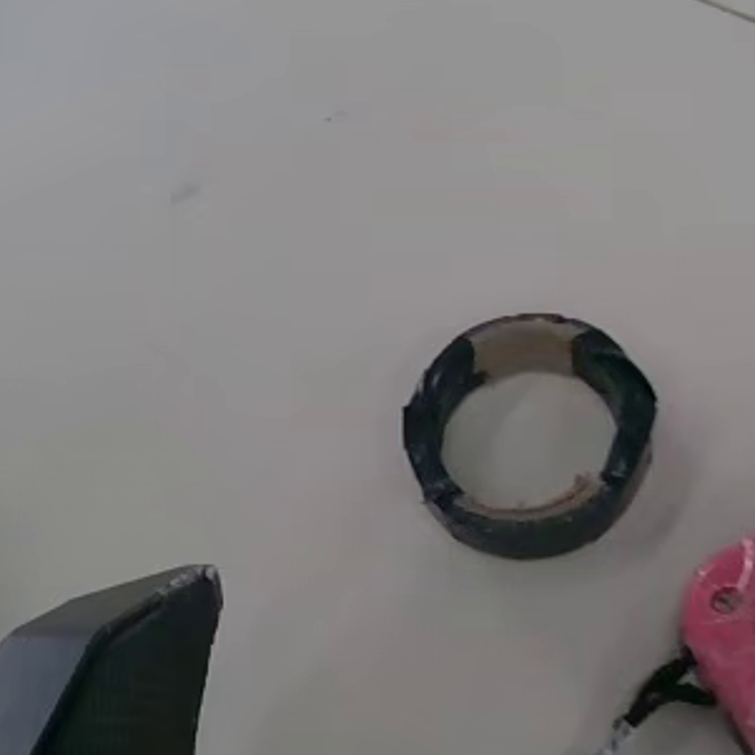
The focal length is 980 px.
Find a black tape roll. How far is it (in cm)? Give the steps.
Location: (543, 342)
Edge pixels: (442, 522), (618, 347)
Span in the image = √((618 - 442)² + (522 - 347)²) = 248 px
Real span ≈ 4.5 cm
Distance from the camera = focal length × real span / span in the image = 980 × 4.5 / 248 = 17.8 cm
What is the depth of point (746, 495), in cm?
17.0
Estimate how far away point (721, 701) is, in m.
0.147
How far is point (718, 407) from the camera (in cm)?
17.8
